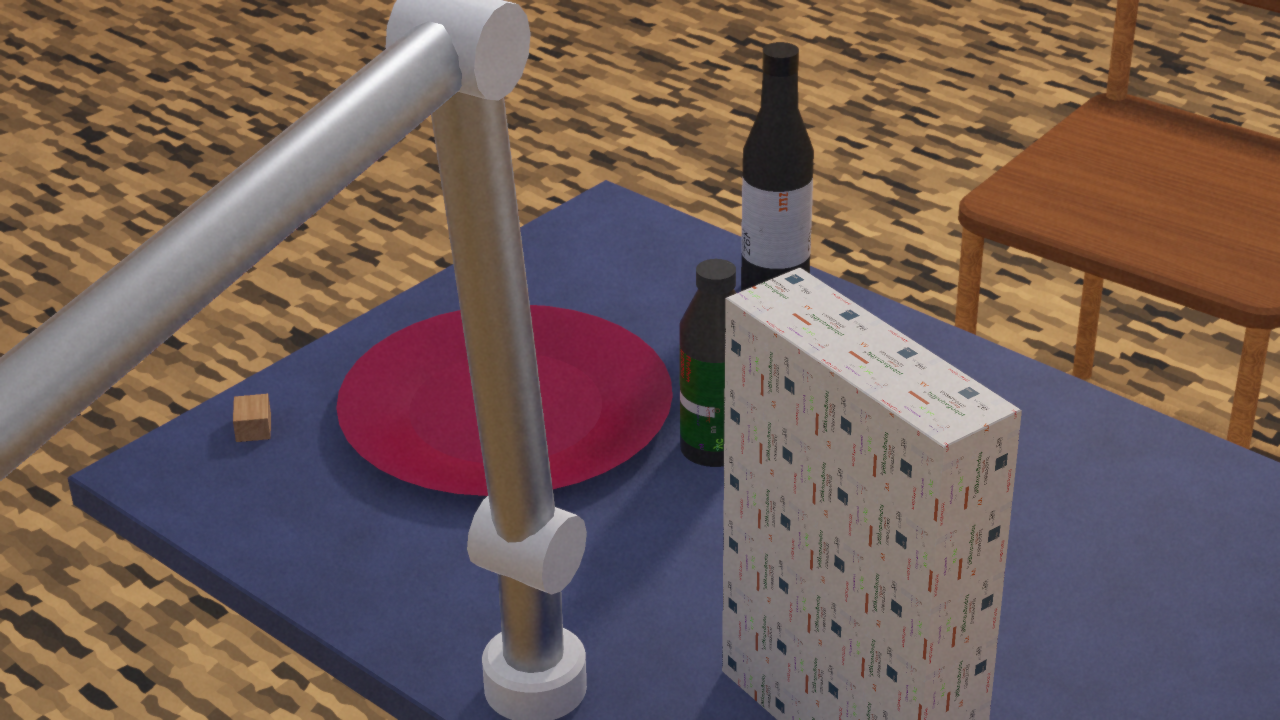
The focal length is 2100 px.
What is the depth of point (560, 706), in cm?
138.8
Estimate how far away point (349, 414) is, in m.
1.668
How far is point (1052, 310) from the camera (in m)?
3.270
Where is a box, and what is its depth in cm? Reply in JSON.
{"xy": [858, 513], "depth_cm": 122.7}
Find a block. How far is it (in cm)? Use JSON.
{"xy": [252, 418], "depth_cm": 165.6}
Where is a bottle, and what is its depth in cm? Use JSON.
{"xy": [777, 176], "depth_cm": 174.7}
